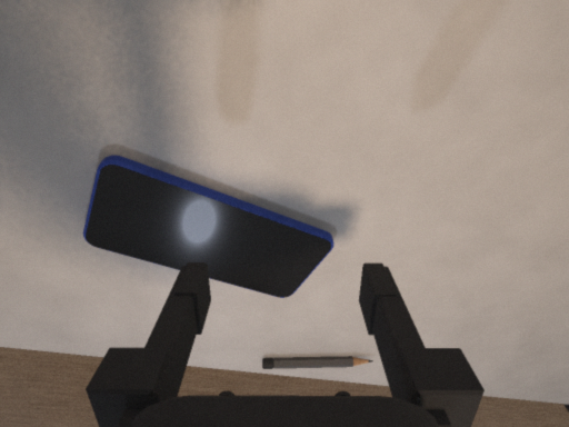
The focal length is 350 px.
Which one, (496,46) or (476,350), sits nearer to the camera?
(496,46)

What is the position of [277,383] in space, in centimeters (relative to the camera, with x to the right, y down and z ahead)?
(-5.2, 122.2, 253.4)

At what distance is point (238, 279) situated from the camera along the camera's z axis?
0.884 ft

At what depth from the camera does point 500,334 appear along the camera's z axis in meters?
0.361

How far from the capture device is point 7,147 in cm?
19.7

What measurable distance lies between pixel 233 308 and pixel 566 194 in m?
0.264

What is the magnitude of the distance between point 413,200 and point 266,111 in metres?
0.117

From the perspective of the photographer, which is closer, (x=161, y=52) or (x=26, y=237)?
(x=161, y=52)

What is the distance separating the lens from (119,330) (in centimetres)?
32.2

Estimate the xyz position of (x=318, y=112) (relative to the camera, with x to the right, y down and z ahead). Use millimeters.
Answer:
(19, -55, 192)

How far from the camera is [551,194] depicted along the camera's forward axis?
239 mm

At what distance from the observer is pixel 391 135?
203mm

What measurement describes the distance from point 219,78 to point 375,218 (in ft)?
0.453

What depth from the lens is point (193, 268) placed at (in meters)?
0.170

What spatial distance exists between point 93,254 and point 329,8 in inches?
8.75

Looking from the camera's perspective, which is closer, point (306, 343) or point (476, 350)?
point (306, 343)

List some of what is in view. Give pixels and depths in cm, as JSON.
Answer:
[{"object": "pencil", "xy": [312, 361], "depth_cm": 36.5}, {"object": "phone", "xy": [199, 229], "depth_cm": 23.3}]

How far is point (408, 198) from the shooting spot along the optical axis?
0.235 meters
